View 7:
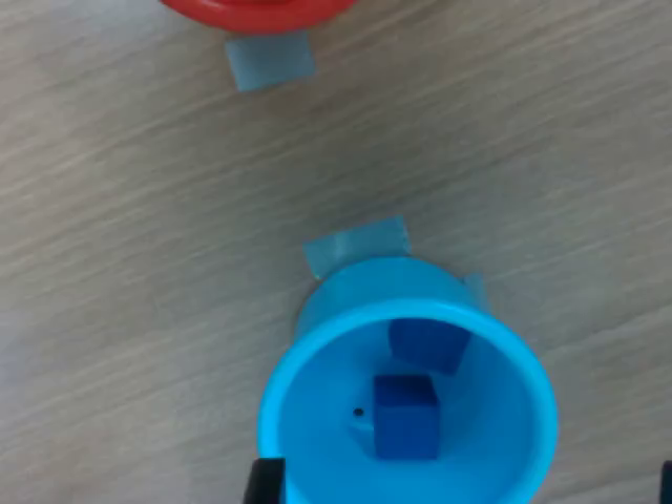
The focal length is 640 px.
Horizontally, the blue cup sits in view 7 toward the right.
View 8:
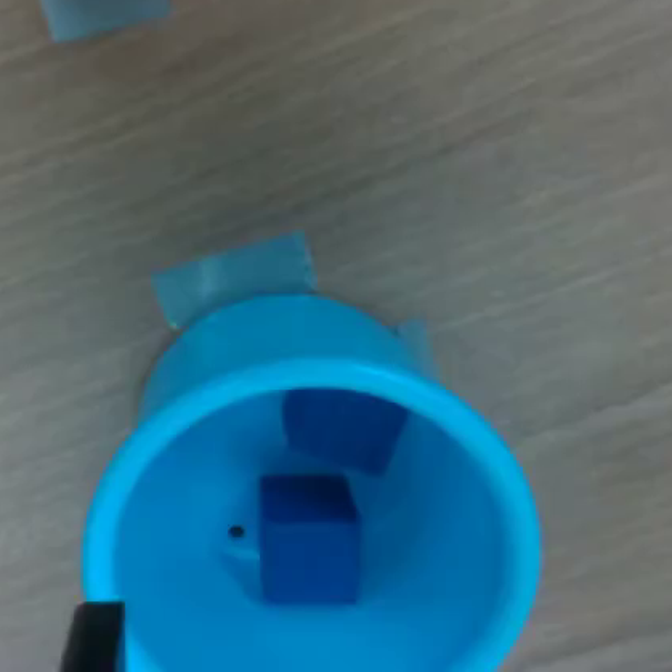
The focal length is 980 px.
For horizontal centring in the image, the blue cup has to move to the left.
